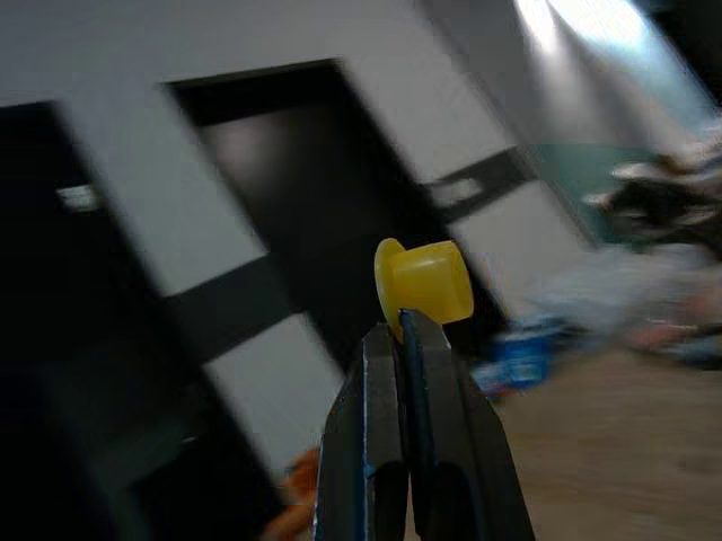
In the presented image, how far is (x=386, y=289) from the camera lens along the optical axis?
0.388ft

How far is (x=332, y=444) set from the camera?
0.076 meters

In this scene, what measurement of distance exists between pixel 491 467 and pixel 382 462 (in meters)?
0.016

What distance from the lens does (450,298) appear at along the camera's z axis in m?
0.119

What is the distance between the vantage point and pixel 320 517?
66mm

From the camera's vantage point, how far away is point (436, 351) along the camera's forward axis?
0.084 m

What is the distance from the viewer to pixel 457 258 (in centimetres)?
12.4

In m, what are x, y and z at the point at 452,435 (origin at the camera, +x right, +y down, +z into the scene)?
(0.014, 0.025, 0.069)

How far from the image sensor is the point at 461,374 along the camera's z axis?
81 mm

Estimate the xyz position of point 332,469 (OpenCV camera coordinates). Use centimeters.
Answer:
(-0.4, 3.1, 7.1)

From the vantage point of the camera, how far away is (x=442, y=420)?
71 millimetres

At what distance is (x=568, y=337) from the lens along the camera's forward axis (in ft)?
2.182

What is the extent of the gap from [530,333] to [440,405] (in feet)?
2.042

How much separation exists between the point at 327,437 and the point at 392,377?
1.5 cm

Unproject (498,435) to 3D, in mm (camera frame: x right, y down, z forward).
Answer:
(22, 26, 74)
